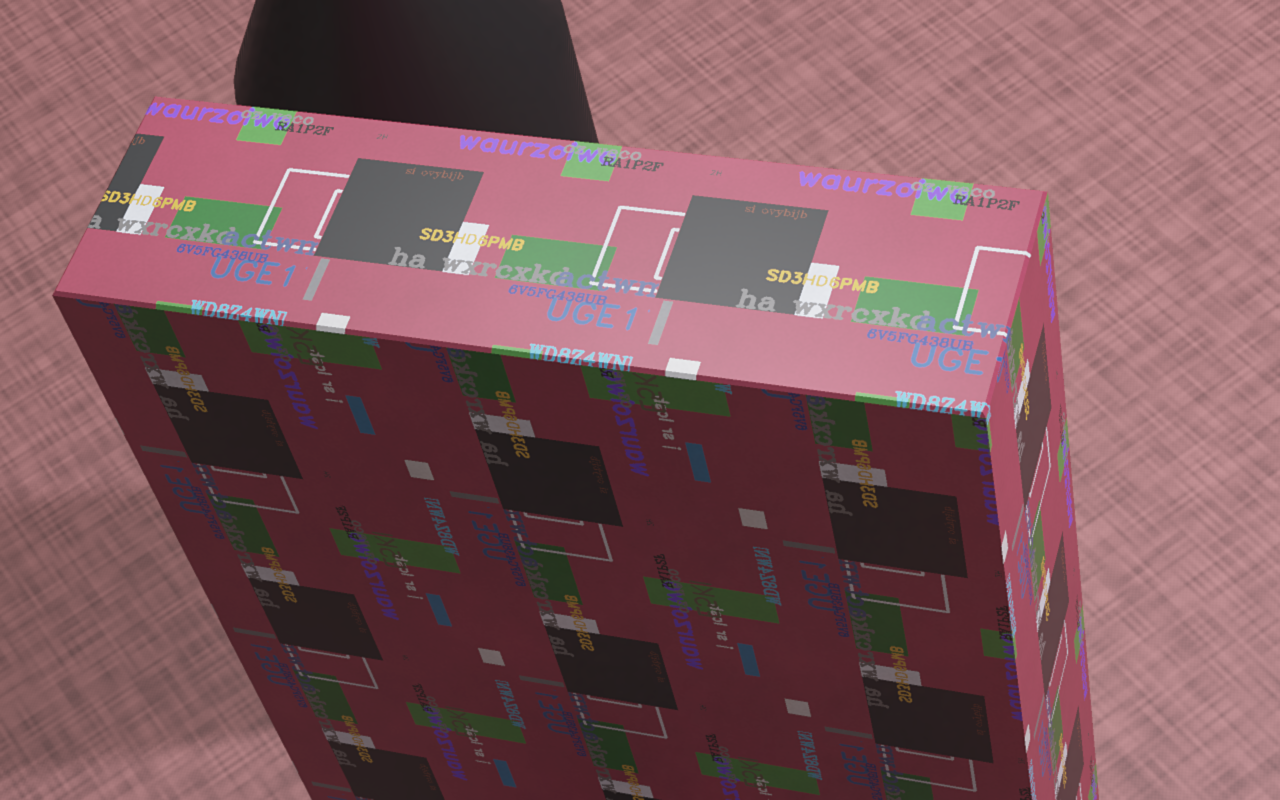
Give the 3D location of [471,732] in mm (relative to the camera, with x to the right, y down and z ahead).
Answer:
(-42, 82, 707)

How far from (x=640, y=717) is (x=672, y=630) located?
0.146 ft

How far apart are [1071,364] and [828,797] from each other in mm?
291

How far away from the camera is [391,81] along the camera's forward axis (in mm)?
702

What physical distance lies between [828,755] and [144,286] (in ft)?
0.634

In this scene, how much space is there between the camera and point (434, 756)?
72.4cm

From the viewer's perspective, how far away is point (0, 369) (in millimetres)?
1012

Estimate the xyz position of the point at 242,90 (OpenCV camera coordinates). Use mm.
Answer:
(-102, -79, 733)

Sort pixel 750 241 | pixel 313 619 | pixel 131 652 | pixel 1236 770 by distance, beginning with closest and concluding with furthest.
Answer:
1. pixel 750 241
2. pixel 313 619
3. pixel 1236 770
4. pixel 131 652

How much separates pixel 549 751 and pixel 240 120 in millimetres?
180

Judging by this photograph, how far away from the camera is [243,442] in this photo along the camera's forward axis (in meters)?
0.627

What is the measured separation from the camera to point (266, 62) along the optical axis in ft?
2.352

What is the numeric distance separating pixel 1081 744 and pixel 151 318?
0.870ft

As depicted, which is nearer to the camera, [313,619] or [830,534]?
[830,534]

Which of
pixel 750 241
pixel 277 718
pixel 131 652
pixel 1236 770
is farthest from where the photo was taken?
pixel 131 652

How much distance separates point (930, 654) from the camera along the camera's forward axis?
61.5 centimetres

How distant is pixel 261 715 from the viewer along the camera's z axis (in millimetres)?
903

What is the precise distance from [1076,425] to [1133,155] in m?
0.117

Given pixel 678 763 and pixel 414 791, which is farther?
pixel 414 791

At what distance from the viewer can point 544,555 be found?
0.628 metres

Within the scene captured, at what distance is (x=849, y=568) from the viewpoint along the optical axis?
23.49 inches

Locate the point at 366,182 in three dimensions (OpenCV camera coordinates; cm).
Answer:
(-5.8, -4.6, 60.4)

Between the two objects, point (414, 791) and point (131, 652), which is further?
point (131, 652)
